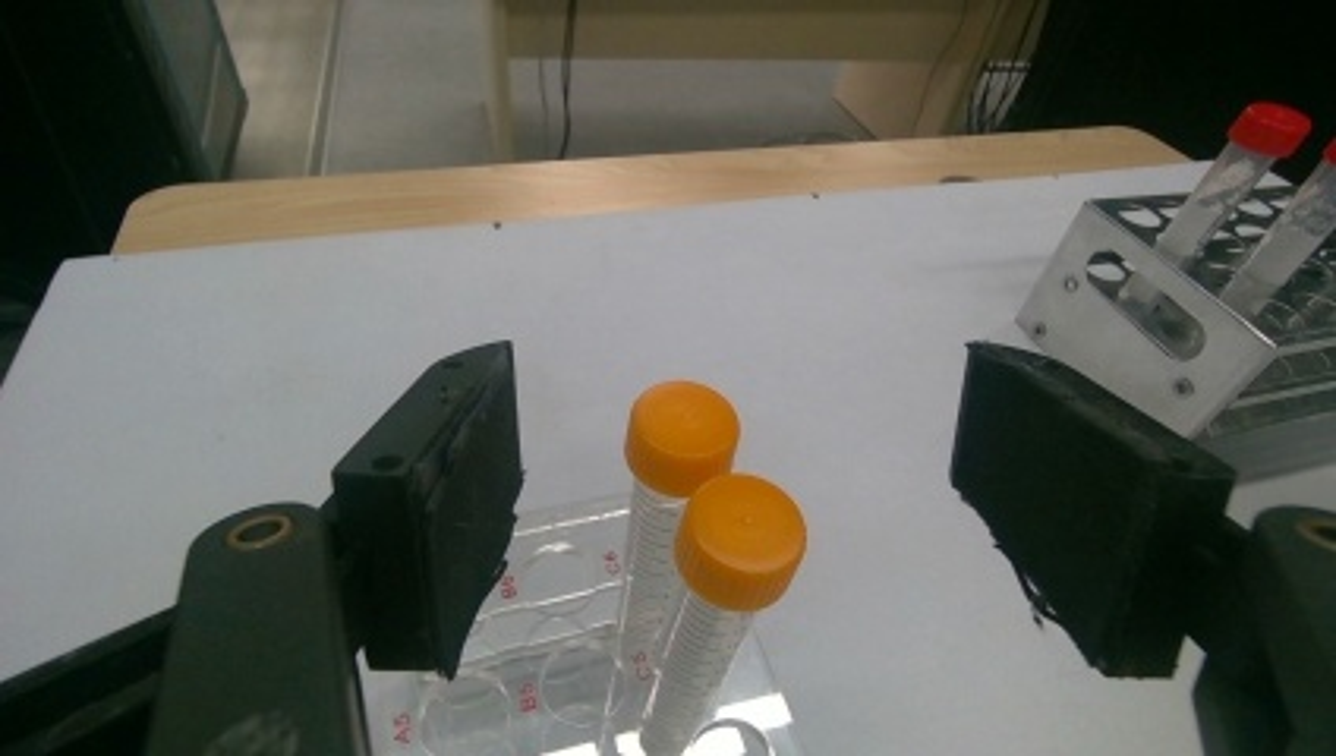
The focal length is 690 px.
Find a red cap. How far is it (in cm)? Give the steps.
Position in the image: (1268, 130)
Edge pixels: (1260, 154), (1280, 104)
Size in pixels = √((1280 - 1260)² + (154 - 104)²) = 54 px
Physical size ≈ 2.0 cm
Distance = focal length · physical size / size in pixels = 690 · 2.0 / 54 = 25.6 cm
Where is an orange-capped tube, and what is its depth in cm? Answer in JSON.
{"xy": [738, 549], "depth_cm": 10.9}
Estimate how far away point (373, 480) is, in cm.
6.7
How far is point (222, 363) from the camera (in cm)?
28.4
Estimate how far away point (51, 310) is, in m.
0.296
